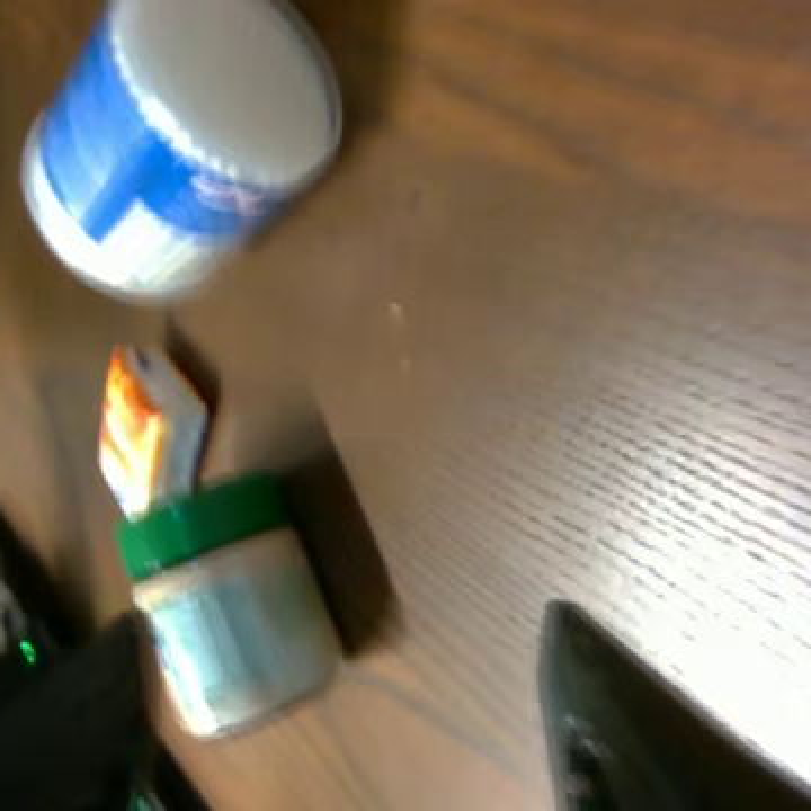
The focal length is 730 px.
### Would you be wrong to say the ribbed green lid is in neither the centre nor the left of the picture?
Yes

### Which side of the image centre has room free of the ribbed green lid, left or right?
Right

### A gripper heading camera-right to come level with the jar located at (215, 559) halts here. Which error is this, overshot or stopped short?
Overshot

